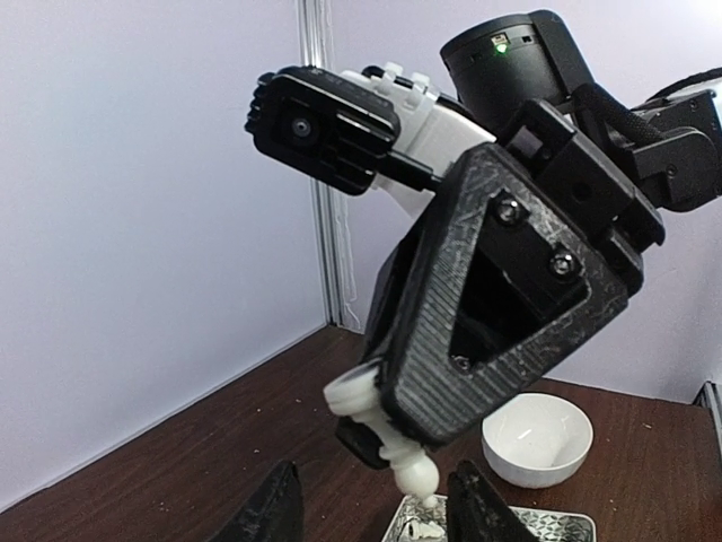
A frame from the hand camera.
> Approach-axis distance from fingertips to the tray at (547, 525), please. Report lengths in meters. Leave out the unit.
0.087
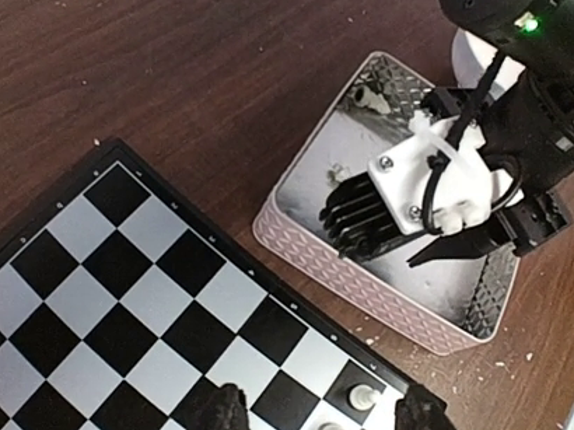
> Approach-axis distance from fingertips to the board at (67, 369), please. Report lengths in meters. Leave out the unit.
0.085
